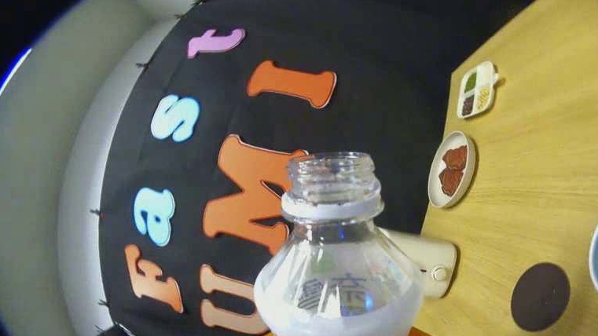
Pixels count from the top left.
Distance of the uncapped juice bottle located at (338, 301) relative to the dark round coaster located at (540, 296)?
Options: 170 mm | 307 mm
307 mm

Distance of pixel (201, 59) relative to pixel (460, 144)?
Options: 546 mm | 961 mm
961 mm

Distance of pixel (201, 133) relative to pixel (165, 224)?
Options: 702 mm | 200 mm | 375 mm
375 mm

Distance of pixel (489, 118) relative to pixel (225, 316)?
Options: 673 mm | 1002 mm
1002 mm

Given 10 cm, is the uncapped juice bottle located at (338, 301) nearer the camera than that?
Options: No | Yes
Yes

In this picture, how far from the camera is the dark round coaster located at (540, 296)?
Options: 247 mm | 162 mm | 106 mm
162 mm

